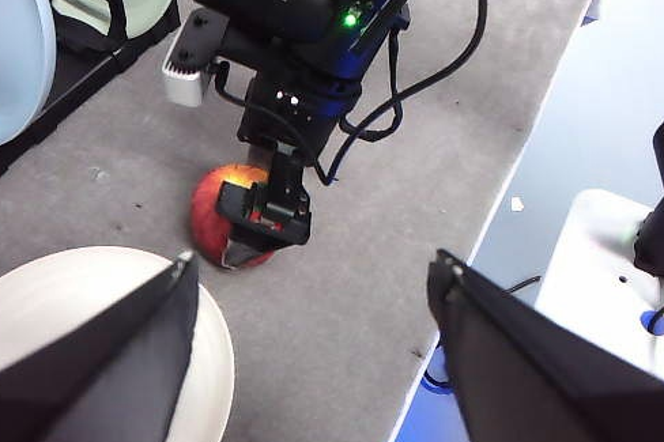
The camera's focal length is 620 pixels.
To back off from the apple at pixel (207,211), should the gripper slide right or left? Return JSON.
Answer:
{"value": "right"}
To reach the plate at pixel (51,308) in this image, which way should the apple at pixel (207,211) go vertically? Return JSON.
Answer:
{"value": "down"}
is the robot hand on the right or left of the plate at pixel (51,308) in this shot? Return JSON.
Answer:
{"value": "right"}
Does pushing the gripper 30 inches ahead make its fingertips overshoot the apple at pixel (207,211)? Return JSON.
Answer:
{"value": true}
